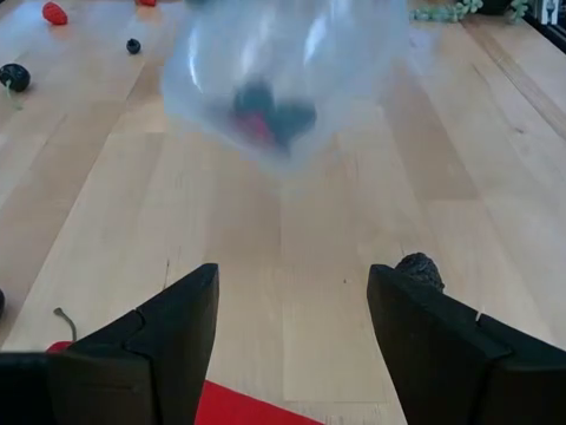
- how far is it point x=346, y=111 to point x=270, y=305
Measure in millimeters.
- 207 millimeters
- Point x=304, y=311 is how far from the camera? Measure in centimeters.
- 20.4 centimeters
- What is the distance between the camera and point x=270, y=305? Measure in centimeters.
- 20.4 centimeters
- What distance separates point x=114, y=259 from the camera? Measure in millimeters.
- 219 millimeters
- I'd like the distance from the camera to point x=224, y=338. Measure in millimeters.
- 190 millimeters
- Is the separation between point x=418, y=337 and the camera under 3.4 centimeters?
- nope
